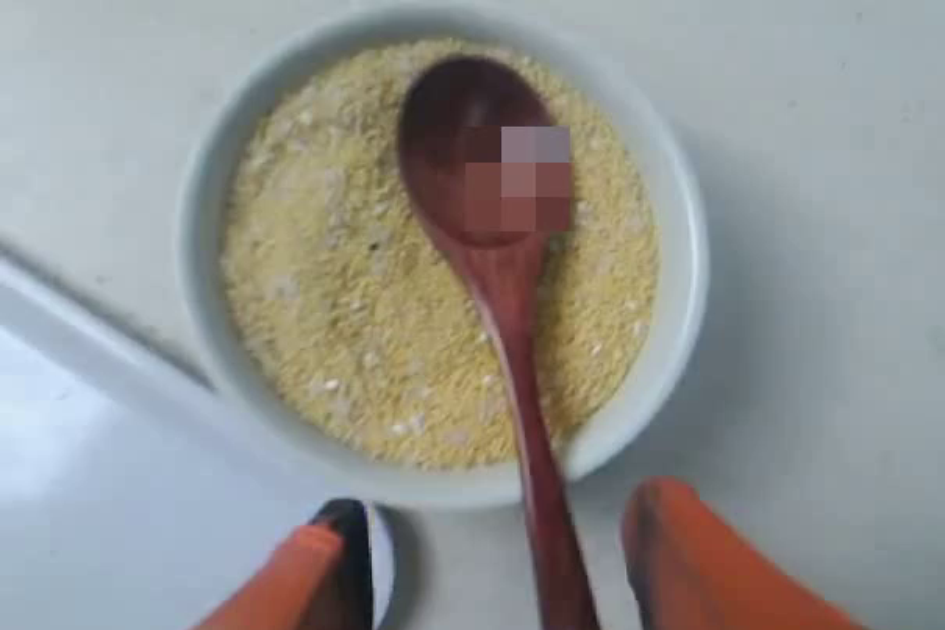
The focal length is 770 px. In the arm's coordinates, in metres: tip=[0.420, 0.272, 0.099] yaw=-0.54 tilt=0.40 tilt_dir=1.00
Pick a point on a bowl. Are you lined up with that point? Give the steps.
Bowl: at (360, 476)
Going straight down, the gripper lands at: (495, 497)
Offset right in the image ~ -0.031 m
Offset up in the image ~ 0.006 m
Image right, in the arm's axes = (cos(yaw), sin(yaw)) = (cos(-0.54), sin(-0.54)) = (0.858, -0.514)
Image up, in the arm's axes = (-sin(yaw), cos(yaw)) = (0.514, 0.858)
Move = offset right * image right + offset up * image up = -0.031 * (0.858, -0.514) + 0.006 * (0.514, 0.858) = (-0.024, 0.021) m
Goal = tip + move = (0.420, 0.272) + (-0.024, 0.021) = (0.396, 0.293) m
Length of the move = sqrt((-0.024)**2 + 0.021**2) = 0.032 m
Lined up (within 0.02 m)? 0.032 >= 0.02, so no
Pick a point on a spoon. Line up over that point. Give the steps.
Spoon: at (456, 108)
Going straight down, the gripper lands at: (495, 497)
Offset right in the image ~ -0.011 m
Offset up in the image ~ 0.095 m
Image right, in the arm's axes = (cos(yaw), sin(yaw)) = (cos(-0.54), sin(-0.54)) = (0.858, -0.514)
Image up, in the arm's axes = (-sin(yaw), cos(yaw)) = (0.514, 0.858)
Move = offset right * image right + offset up * image up = -0.011 * (0.858, -0.514) + 0.095 * (0.514, 0.858) = (0.039, 0.087) m
Goal = tip + move = (0.420, 0.272) + (0.039, 0.087) = (0.459, 0.359) m
Length of the move = sqrt(0.039**2 + 0.087**2) = 0.095 m
Lined up to begin with (within 0.02 m)? 0.095 >= 0.02, so no
